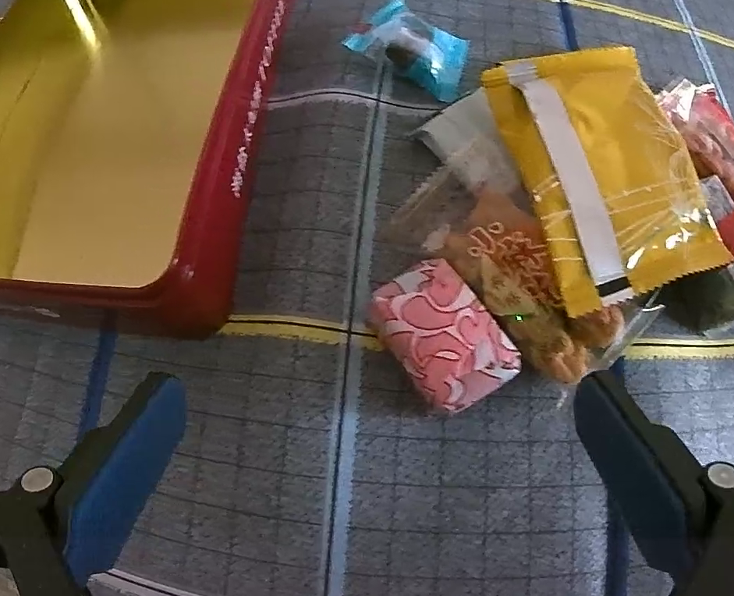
The distance separating the small pink-and-white patterned wrapped packet at (447, 345) and the long yellow foil pouch at (599, 177) is roughly 76 millimeters.
From the camera's viewpoint, the closer of the little blue-wrapped sweet at (408, 48) and the small pink-and-white patterned wrapped packet at (447, 345) is the small pink-and-white patterned wrapped packet.
The 3D distance between the little blue-wrapped sweet at (408, 48) and the grey checked tablecloth at (462, 528) comes to 200 millimeters.
